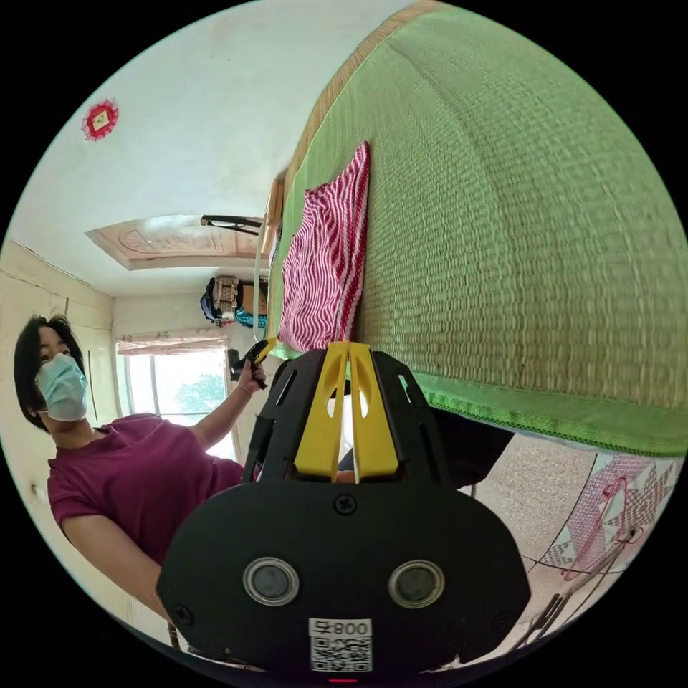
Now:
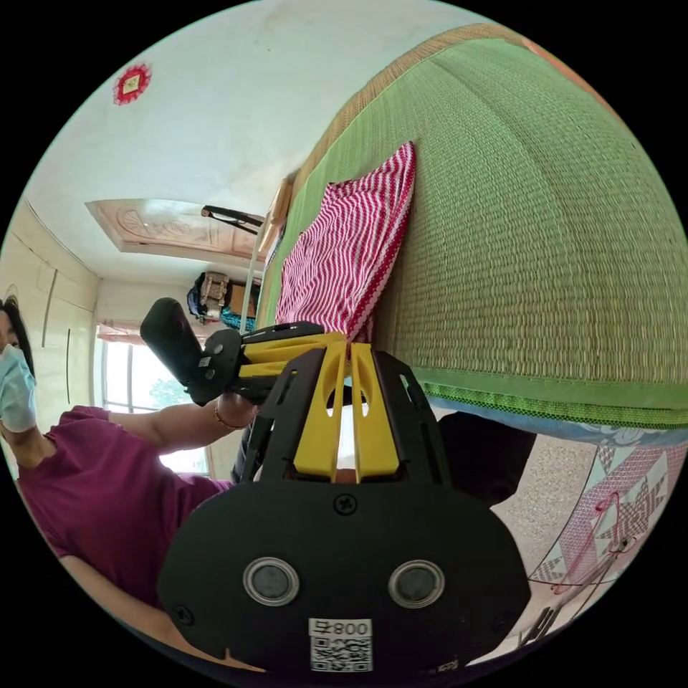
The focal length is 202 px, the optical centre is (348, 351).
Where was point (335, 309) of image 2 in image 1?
[321, 312]
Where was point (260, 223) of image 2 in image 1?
[259, 224]
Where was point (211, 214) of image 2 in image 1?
[210, 223]
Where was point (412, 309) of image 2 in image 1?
[372, 314]
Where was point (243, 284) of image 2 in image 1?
[252, 283]
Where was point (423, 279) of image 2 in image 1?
[379, 286]
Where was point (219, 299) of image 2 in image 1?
[232, 301]
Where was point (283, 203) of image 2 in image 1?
[276, 204]
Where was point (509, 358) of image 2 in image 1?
[439, 362]
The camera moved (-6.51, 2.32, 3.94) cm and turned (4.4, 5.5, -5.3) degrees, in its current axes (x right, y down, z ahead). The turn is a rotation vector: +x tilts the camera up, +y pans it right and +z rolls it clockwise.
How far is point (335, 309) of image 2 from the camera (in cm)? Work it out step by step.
Match in image 1: (321, 312)
Lens distortion: small
Corrected for the turn = (321, 312) rotated by (-4.4, -5.5, 5.3) degrees = (304, 324)
Parallax in x = 304 - 335 = -31 px
Pixels from centre = 304 - 348 = -44 px
Depth = (focal length * move right - pixels from centre * move ahead) / parallax = (202 * (-6.51) - (-44) * 3.94) / (-31) = (-1315.02 - (-173.36)) / (-31) = -1141.66 / (-31) = 36.8 cm
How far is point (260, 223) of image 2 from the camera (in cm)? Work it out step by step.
Match in image 1: (259, 224)
Lens distortion: too large to triangulate
Estimated depth ~ 146.4 cm
